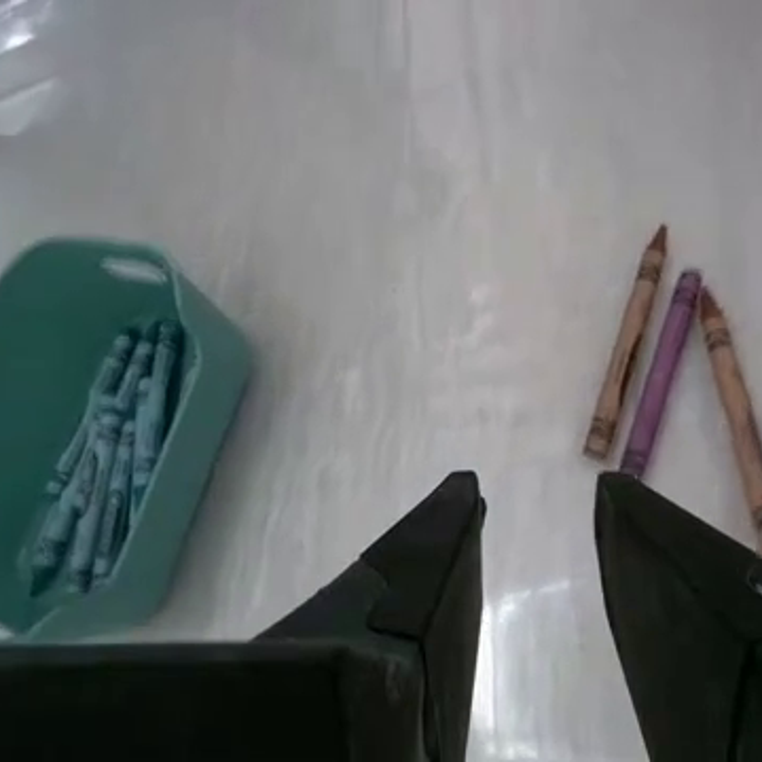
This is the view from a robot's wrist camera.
Which way, and how far, should the hand shift sideways to be centered on the teal basket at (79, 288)? -> left 7.3 inches
Find the distance between the purple crayon and the camera. -> 9.7 inches
Tell me which way, left or right, the TCP should go for the purple crayon. -> right
Compute the distance along the gripper's forward axis from the finger tips to the teal basket. -> 8.0 inches
